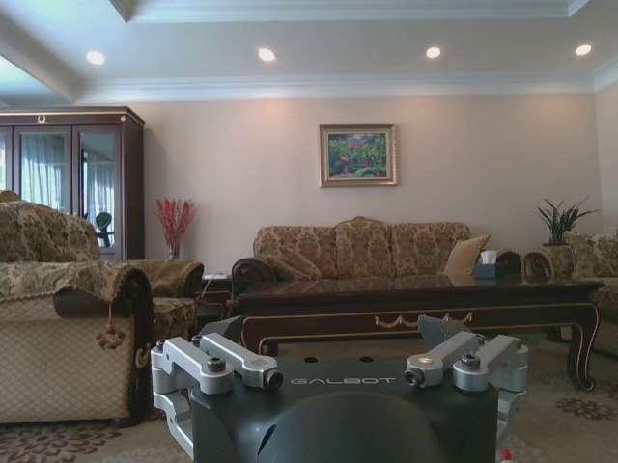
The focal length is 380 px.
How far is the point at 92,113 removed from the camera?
334.9cm

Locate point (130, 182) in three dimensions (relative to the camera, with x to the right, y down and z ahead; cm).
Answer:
(-165.3, -50.2, 348.3)

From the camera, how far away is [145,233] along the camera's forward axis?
12.324 ft

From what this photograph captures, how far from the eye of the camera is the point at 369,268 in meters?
3.467

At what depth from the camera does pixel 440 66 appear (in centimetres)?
373.8

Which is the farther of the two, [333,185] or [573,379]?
[333,185]

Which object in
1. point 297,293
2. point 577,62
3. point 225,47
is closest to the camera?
point 297,293

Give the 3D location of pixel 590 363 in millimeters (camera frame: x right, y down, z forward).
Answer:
(1592, 717, 2146)

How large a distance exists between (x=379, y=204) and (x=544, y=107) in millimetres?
2036

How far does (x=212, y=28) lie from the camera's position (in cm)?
299.3

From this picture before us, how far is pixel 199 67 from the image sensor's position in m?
3.601

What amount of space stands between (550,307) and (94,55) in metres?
3.918

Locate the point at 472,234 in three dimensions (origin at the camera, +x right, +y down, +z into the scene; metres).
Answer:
(1.649, -0.024, 3.858)

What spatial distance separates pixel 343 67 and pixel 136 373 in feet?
10.707

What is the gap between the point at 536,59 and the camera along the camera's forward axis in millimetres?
3647

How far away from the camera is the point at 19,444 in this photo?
1403 mm

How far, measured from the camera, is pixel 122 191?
3375mm

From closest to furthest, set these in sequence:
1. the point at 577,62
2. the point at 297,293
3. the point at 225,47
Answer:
the point at 297,293 → the point at 225,47 → the point at 577,62

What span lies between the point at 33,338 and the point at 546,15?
12.909 feet

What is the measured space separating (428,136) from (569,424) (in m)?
3.042

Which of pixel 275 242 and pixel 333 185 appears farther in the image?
pixel 333 185

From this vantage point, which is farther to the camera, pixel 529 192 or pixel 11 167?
pixel 529 192

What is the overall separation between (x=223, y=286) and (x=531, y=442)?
220.7 cm
